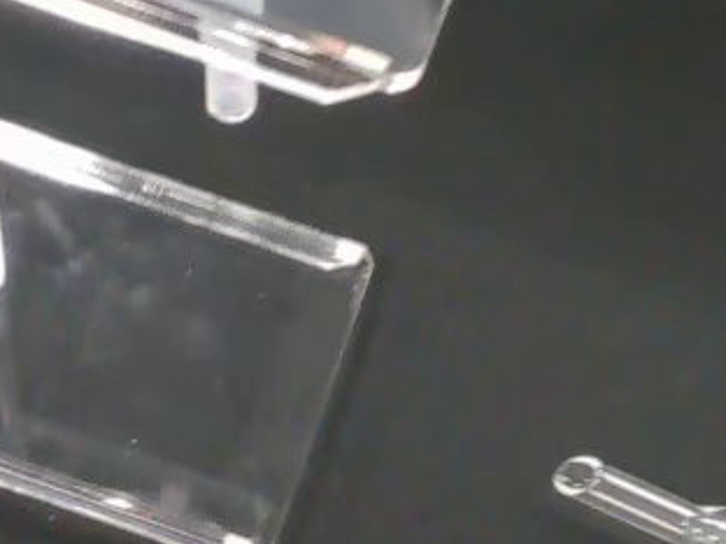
Give the depth of pixel (438, 140) relative to the camera. A rough figure will do. Answer: 0.44 m
Guess how far pixel (503, 403) is from the lens. A rough figure will do. Answer: 0.40 m
distance from camera to pixel (12, 352)? A rough figure will do. Answer: 0.38 m
